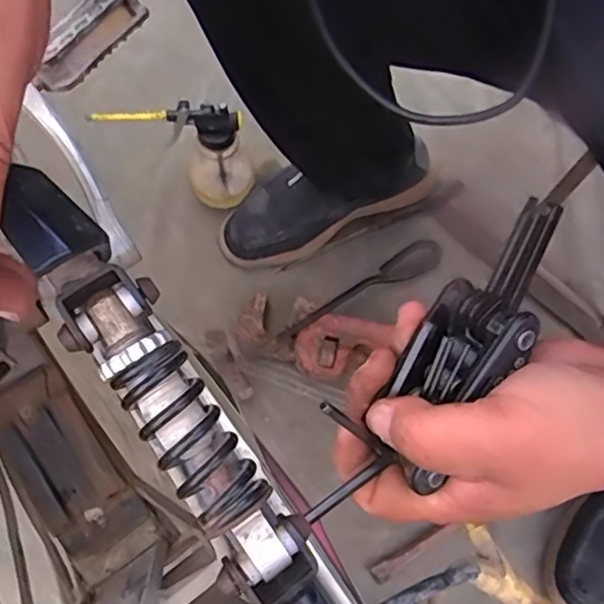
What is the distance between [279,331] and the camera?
28.67 inches

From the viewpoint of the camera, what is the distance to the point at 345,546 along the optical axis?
670 millimetres

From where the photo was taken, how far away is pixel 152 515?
1.443ft

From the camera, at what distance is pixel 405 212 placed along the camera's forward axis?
766 millimetres

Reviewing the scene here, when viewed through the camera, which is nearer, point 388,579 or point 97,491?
point 97,491

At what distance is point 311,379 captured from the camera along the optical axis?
2.343 ft

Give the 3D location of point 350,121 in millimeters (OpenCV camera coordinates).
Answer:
(47, -172, 600)

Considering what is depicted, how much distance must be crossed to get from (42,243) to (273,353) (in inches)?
18.79

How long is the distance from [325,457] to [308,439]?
0.093 feet

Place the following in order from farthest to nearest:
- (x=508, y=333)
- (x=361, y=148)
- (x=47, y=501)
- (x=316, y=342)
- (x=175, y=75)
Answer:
(x=175, y=75), (x=316, y=342), (x=361, y=148), (x=47, y=501), (x=508, y=333)

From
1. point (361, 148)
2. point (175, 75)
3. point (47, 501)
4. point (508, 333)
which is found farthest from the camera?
point (175, 75)

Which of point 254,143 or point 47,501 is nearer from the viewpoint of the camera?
point 47,501

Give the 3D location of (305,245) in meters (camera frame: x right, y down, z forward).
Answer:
(0.004, -0.067, 0.752)

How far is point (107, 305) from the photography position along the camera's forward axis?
263 millimetres

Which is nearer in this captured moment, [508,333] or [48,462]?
[508,333]

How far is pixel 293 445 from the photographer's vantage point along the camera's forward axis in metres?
0.713

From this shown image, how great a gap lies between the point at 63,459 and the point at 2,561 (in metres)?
0.316

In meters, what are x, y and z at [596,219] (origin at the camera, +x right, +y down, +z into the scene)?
(0.375, -0.105, 0.801)

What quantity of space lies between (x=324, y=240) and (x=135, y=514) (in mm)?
410

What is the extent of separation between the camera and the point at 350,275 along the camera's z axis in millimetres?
757

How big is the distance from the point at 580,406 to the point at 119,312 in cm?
18.7

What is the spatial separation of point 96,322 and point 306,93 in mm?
369

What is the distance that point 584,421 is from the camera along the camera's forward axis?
0.236 m
